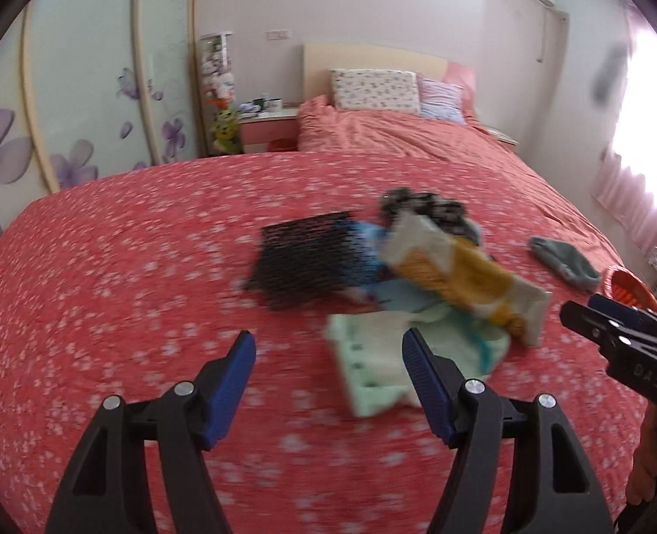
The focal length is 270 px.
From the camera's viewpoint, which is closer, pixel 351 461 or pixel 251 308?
pixel 351 461

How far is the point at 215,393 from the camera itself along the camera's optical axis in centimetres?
7.2

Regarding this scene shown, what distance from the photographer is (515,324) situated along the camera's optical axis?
0.513 ft

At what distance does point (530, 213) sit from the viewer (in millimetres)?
315

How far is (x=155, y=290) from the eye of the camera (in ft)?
0.636

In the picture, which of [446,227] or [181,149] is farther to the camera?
[181,149]

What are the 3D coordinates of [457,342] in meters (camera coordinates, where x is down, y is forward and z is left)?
(0.051, 0.163, -0.087)

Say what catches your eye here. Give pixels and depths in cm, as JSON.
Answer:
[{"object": "red cover", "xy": [113, 269], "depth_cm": 20.7}]

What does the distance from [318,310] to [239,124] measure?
6.107ft

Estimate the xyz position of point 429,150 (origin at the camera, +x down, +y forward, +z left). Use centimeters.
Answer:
(-58.4, 119.2, -50.3)

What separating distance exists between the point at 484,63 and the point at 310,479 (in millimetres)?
2848

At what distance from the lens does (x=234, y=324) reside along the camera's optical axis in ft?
0.579

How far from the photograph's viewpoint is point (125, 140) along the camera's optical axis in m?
0.915

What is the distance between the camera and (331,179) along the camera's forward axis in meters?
0.333

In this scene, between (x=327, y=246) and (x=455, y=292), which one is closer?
(x=455, y=292)

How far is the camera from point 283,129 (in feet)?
5.434

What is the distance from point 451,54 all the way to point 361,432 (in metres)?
2.607

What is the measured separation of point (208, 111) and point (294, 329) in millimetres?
2157
